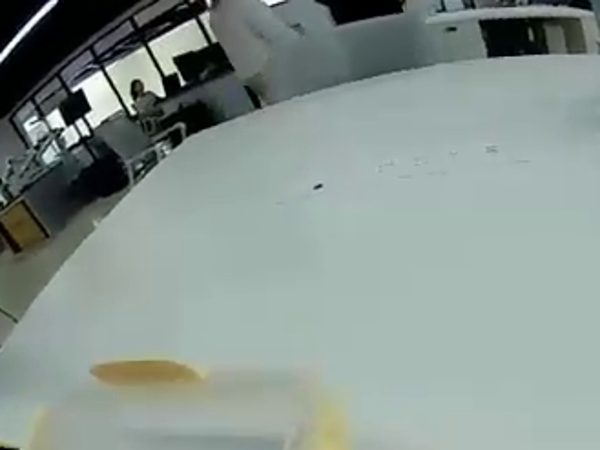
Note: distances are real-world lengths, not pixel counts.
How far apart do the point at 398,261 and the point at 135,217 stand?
1.676 ft

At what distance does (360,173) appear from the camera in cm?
45.1

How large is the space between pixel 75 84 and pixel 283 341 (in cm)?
612.4

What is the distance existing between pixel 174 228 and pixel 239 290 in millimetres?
231

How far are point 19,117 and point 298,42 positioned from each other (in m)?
6.140

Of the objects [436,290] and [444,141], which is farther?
[444,141]

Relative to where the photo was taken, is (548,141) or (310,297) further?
(548,141)

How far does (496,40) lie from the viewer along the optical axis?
108.61 inches

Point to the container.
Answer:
(197, 449)

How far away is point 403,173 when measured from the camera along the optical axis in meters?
0.417

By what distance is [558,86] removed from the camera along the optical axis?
0.551 metres

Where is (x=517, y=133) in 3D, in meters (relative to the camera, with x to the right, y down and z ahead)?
(0.272, -0.127, 0.423)

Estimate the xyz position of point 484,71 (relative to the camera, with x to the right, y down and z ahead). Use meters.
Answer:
(0.404, -0.355, 0.734)

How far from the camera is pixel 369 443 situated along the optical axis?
0.172 meters

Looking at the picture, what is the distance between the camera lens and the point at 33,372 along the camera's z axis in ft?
1.135

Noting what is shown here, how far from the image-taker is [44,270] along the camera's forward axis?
9.553 ft

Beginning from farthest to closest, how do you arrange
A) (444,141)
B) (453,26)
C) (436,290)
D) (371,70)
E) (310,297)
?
(453,26)
(371,70)
(444,141)
(310,297)
(436,290)

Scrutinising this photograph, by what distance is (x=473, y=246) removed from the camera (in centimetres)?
27.6
